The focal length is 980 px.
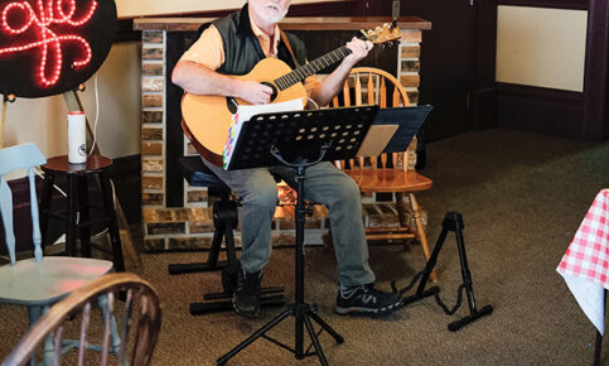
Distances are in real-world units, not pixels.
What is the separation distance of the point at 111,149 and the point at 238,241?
0.76 meters

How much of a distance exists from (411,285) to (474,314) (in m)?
0.26

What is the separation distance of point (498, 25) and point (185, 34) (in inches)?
124

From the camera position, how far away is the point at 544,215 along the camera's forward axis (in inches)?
190

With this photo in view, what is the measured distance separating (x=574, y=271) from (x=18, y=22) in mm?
2070

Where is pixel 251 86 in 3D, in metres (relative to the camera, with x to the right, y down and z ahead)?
(-0.19, -0.34, 3.46)

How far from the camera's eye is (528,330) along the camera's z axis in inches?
137

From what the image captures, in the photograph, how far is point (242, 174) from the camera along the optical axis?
139 inches

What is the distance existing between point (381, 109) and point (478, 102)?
3.76 meters

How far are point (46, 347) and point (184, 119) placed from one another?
1057mm

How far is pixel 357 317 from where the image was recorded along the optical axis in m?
3.58

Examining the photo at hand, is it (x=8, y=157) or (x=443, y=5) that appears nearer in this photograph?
(x=8, y=157)

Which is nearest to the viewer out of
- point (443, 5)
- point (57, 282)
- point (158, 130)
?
point (57, 282)

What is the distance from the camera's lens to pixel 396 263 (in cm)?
420

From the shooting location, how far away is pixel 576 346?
11.0 feet

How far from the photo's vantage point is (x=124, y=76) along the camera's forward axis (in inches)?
178

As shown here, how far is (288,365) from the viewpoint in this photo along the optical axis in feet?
10.4

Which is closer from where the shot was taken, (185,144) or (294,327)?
(294,327)

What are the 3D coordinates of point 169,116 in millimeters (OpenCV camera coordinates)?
(-594, -291, 4309)

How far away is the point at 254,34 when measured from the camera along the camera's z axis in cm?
362

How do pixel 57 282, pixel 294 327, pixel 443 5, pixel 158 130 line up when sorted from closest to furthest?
pixel 57 282, pixel 294 327, pixel 158 130, pixel 443 5

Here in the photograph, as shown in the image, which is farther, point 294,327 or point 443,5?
point 443,5

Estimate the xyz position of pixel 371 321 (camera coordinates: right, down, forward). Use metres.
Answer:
(0.24, 0.50, 3.55)
